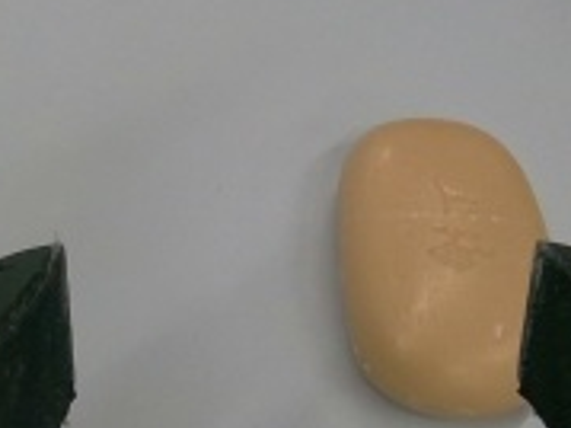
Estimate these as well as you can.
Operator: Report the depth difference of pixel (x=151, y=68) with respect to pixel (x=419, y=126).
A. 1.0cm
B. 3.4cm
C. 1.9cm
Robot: B. 3.4cm
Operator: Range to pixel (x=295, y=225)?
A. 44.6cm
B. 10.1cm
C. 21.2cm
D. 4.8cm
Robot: C. 21.2cm
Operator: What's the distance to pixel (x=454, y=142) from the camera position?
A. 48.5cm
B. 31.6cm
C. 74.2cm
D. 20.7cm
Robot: D. 20.7cm
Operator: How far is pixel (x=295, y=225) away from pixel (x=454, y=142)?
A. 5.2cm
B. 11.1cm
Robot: A. 5.2cm
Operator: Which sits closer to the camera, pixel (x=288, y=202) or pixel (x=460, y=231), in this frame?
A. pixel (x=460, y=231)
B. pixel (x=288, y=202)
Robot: A. pixel (x=460, y=231)
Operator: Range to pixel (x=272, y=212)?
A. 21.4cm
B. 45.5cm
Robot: A. 21.4cm
